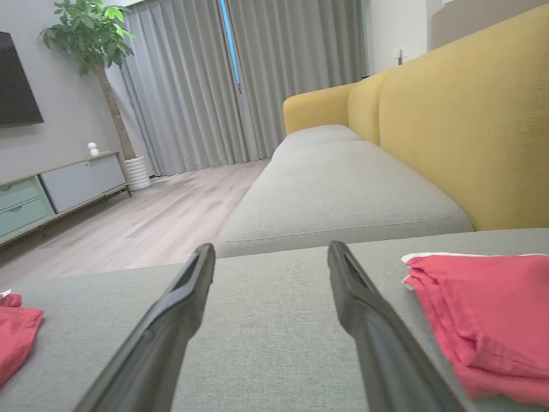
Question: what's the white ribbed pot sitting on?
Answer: the wood-look floor

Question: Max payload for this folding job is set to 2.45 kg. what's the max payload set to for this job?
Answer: The max payload is set to 2.45 kg.

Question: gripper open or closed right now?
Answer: open

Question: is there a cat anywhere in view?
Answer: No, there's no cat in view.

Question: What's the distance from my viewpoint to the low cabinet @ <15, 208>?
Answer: approx. 5.9 ft

